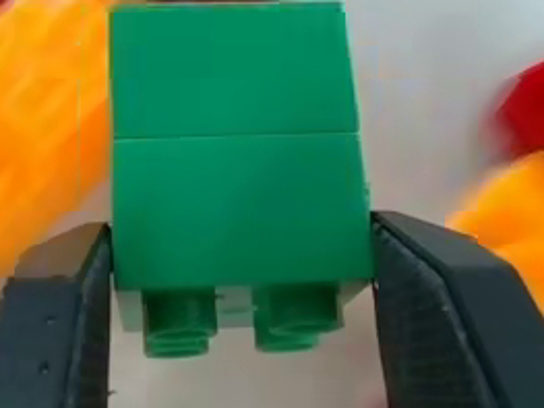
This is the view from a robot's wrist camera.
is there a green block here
Yes.
